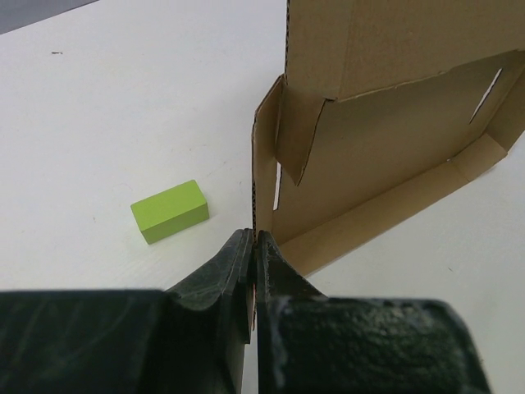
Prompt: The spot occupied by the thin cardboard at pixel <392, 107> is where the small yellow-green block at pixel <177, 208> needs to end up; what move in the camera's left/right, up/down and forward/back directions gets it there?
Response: right 139 millimetres, up 62 millimetres, back 42 millimetres

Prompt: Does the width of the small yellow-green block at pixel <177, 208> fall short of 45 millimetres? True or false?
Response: true

